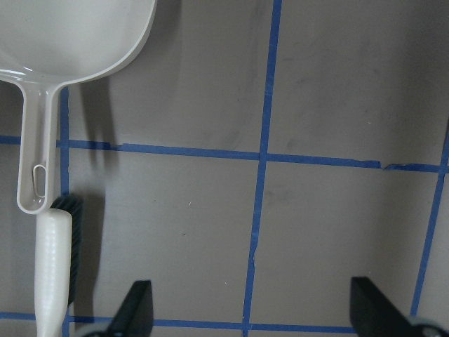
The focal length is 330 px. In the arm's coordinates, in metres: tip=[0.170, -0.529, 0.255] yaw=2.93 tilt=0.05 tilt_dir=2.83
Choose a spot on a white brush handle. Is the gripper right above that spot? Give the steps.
White brush handle: at (53, 226)
Going straight down, the gripper lands at: (226, 194)
Error right in the picture: about -0.187 m
Error up in the picture: about -0.018 m
Picture right, in the arm's axes = (cos(yaw), sin(yaw)) = (cos(2.93), sin(2.93)) = (-0.978, 0.210)
Picture up, in the arm's axes = (-sin(yaw), cos(yaw)) = (-0.210, -0.978)
Move = error right * picture right + error up * picture up = -0.187 * (-0.978, 0.210) + (-0.018) * (-0.210, -0.978) = (0.187, -0.022) m
New position = tip + move = (0.170, -0.529) + (0.187, -0.022) = (0.357, -0.551) m
Length of the move = sqrt(0.187^2 + (-0.022)^2) = 0.188 m
Lined up (within 0.02 m)? 0.188 >= 0.02, so no
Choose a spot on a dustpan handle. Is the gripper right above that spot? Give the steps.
Dustpan handle: at (39, 119)
Going straight down, the gripper lands at: (226, 194)
Error right in the picture: about -0.184 m
Error up in the picture: about 0.093 m
Picture right, in the arm's axes = (cos(yaw), sin(yaw)) = (cos(2.93), sin(2.93)) = (-0.978, 0.210)
Picture up, in the arm's axes = (-sin(yaw), cos(yaw)) = (-0.210, -0.978)
Move = error right * picture right + error up * picture up = -0.184 * (-0.978, 0.210) + 0.093 * (-0.210, -0.978) = (0.160, -0.130) m
New position = tip + move = (0.170, -0.529) + (0.160, -0.130) = (0.330, -0.659) m
Length of the move = sqrt(0.160^2 + (-0.130)^2) = 0.206 m
Lined up (within 0.02 m)? 0.206 >= 0.02, so no
